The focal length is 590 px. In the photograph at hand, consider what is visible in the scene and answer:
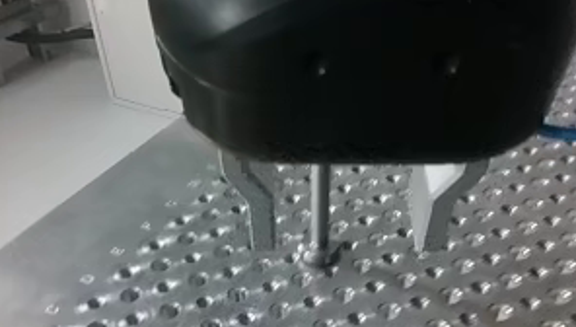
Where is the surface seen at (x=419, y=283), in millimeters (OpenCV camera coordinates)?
(57, 52, 252)

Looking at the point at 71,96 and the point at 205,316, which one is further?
the point at 71,96

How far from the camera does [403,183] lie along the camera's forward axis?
0.314 metres

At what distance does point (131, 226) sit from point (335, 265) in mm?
102

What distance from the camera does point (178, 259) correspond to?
0.267m

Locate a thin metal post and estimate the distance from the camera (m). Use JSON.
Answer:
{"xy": [320, 209], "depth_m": 0.253}

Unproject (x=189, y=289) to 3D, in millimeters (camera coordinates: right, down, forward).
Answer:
(-42, 54, 252)

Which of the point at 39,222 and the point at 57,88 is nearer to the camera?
the point at 39,222

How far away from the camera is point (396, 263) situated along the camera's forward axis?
0.266m

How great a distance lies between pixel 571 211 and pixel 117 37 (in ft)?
5.200

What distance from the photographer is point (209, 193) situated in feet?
1.016

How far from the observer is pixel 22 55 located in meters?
2.131

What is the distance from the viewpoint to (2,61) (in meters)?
2.074

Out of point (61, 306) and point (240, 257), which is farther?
point (240, 257)

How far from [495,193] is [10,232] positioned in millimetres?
1322

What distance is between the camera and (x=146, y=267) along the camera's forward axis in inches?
10.35

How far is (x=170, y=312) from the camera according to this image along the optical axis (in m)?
0.241

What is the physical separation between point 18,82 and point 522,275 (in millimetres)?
2033
